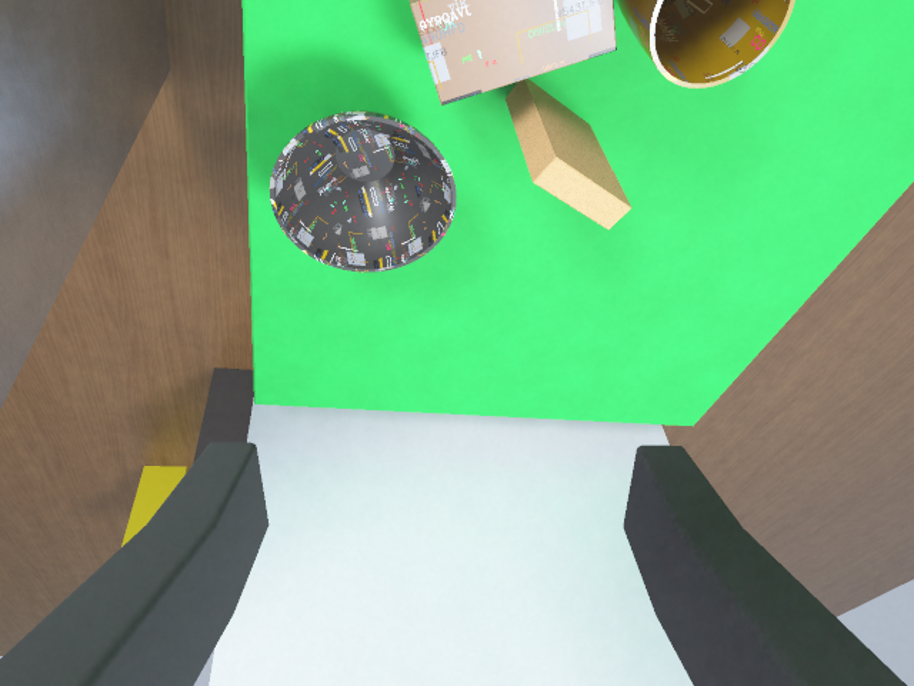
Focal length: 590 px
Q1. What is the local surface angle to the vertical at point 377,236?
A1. 32 degrees

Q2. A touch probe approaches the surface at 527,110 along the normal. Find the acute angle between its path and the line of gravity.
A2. 90 degrees

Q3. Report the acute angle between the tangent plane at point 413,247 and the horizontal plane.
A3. 71 degrees

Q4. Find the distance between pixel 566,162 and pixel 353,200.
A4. 203 mm

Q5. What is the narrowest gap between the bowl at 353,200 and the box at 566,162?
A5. 54 mm

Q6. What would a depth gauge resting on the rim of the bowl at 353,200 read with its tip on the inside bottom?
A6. 67 mm

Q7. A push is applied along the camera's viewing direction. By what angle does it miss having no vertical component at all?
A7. 41 degrees

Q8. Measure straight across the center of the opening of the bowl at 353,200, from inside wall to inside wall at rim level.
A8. 134 mm

